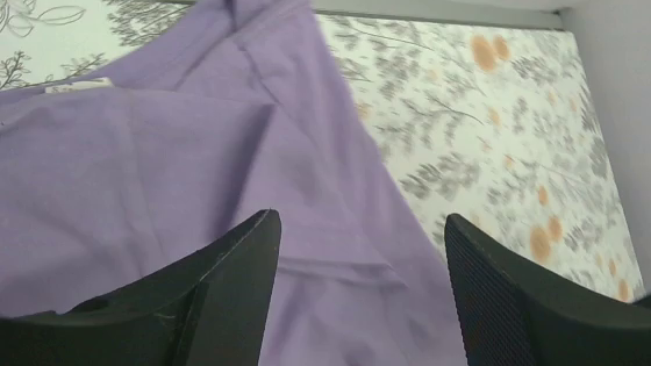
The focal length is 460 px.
How much space is there between your fingertips and the t-shirt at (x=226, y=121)? Use a full sentence.
From the end effector fingertips to the t-shirt it is 12.3 centimetres.
For alignment with the white label, what lateral step should the arm take? Use a full sentence.
The off-center distance of the white label from the gripper centerline is 11.6 centimetres left.
How far should the end effector advance along its axis to be level with the white label? Use a full sentence.
Projected onto the approach axis, the distance from the fingertips to the white label comes to 7.7 centimetres.
